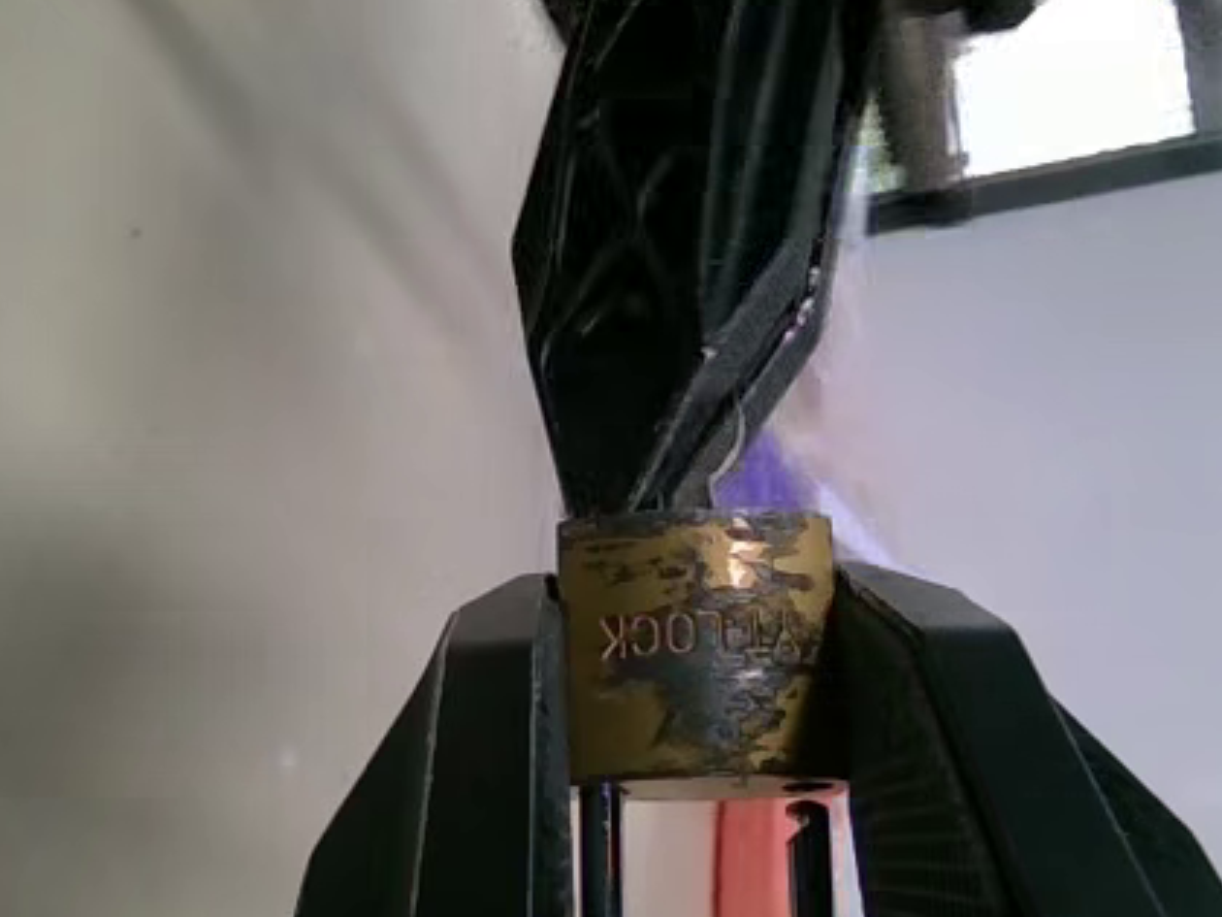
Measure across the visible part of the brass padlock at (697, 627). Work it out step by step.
Real span ≈ 2.1 cm
Endpoints: (694, 513), (702, 778)
Span in the image = √((702 - 694)² + (778 - 513)²) = 265 px
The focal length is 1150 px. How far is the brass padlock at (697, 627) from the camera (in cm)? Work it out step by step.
Distance = focal length · real span / span in the image = 1150 · 2.1 / 265 = 9.1 cm
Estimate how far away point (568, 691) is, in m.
0.092
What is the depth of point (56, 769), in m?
0.168
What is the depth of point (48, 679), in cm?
16.9
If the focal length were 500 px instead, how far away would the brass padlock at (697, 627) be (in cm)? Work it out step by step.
Distance = focal length · real span / span in the image = 500 · 2.1 / 265 = 4.0 cm
